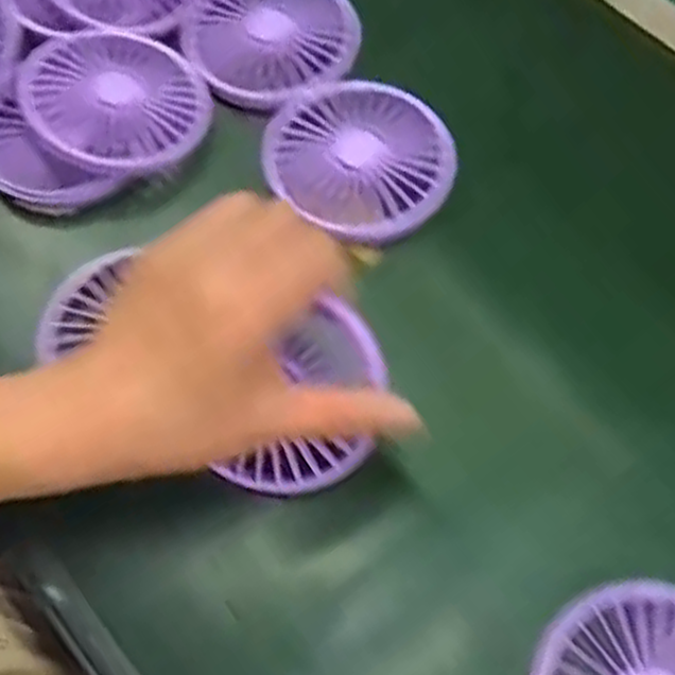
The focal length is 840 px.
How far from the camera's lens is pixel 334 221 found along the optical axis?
39.7cm

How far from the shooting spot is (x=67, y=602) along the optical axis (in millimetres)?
328

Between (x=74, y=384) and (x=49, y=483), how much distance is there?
41 mm

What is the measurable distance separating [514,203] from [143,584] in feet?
0.935

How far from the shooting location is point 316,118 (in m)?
0.419

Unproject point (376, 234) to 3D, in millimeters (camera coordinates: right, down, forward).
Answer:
(18, -48, 398)

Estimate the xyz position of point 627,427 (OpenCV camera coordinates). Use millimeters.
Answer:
(133, 42, 398)

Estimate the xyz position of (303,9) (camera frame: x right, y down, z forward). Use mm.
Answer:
(-19, -172, 448)

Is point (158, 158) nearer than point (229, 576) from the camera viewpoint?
No

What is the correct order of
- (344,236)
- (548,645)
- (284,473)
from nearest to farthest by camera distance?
(548,645)
(284,473)
(344,236)

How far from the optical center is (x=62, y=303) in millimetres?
374

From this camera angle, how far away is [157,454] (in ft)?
0.984

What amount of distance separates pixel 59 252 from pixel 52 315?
0.159ft

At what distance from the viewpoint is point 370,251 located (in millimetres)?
403

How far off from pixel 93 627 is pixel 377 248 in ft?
0.690

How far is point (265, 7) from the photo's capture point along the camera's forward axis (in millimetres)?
451

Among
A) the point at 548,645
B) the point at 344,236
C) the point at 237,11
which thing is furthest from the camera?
the point at 237,11

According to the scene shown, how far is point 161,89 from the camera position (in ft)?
1.369

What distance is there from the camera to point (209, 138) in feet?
1.364

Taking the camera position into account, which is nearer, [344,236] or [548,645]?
[548,645]

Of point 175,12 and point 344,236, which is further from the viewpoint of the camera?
point 175,12

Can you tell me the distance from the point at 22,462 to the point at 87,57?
0.218 meters

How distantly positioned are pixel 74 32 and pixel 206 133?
8.7 cm
